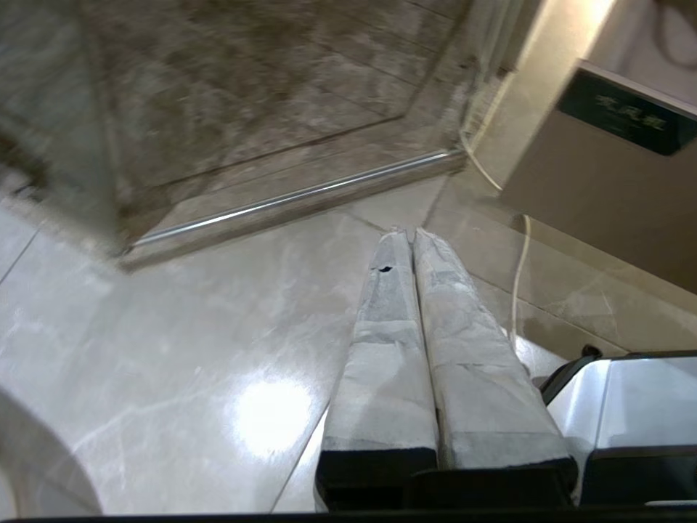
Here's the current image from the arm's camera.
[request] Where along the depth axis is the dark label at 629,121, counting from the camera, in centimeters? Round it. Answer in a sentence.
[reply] The z-distance from the camera to the dark label at 629,121 is 36 cm.
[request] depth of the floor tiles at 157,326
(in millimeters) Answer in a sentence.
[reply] The z-distance from the camera to the floor tiles at 157,326 is 769 mm.
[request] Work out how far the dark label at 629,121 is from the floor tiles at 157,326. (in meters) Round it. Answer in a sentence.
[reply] The straight-line distance between the dark label at 629,121 and the floor tiles at 157,326 is 0.71 m.
